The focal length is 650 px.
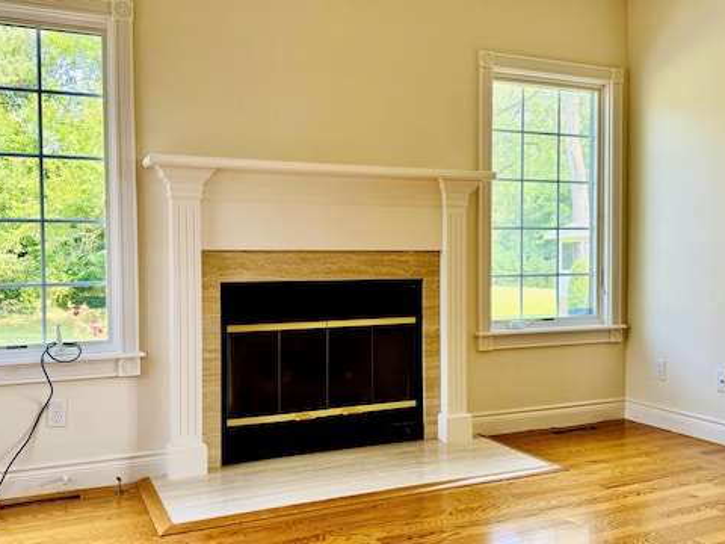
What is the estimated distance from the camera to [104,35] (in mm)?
3031

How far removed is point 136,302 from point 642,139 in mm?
3266

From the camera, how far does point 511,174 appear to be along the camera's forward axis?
4040mm

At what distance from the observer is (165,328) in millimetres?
3164

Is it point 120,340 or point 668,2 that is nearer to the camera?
point 120,340

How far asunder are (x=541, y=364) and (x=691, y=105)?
178 cm

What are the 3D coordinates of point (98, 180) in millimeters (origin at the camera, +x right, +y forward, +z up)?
(-1274, 3068, 442)

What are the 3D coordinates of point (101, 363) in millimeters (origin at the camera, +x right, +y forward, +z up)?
(-1240, 3020, -435)

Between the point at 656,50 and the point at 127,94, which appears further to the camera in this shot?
the point at 656,50

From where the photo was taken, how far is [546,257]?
13.7ft

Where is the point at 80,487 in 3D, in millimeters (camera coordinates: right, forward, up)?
(-1326, 2983, -1013)

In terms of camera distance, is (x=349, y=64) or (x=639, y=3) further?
(x=639, y=3)

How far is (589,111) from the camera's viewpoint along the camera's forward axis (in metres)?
4.30

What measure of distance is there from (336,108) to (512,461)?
2074mm

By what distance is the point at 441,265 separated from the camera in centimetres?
372

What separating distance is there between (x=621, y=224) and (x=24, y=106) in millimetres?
3563

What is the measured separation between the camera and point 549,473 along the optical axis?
3.21 metres

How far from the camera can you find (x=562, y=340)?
4157mm

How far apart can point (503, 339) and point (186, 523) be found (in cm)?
221

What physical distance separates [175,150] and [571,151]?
2.52 metres

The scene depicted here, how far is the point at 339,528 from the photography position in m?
2.54
